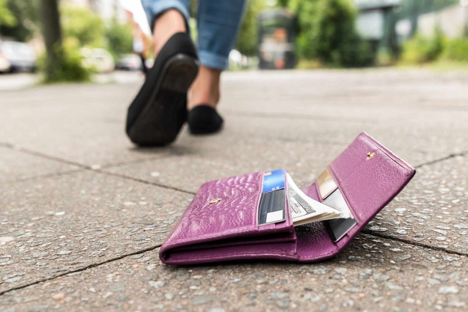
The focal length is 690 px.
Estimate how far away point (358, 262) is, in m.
0.537
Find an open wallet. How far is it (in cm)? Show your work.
Location: (258, 239)
Edge pixels: (159, 252), (414, 173)
Span in pixels = √((414 - 159)² + (252 - 173)²) = 267 px
Physical span ≈ 21.1 cm
Distance = focal length · physical span / span in pixels = 690 · 21.1 / 267 = 54.5 cm
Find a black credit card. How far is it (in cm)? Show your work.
Location: (339, 222)
Edge pixels: (336, 189), (340, 238)
Span in pixels = √((340 - 336)² + (238 - 189)²) = 49 px
Physical span ≈ 3.9 cm
Distance = focal length · physical span / span in pixels = 690 · 3.9 / 49 = 54.9 cm
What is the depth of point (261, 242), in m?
0.534
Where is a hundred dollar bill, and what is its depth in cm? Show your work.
Location: (306, 206)
Edge pixels: (287, 192), (327, 219)
Span in pixels = √((327 - 287)² + (219 - 192)²) = 48 px
Physical span ≈ 3.8 cm
Distance = focal length · physical span / span in pixels = 690 · 3.8 / 48 = 54.6 cm
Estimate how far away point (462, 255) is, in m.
0.544
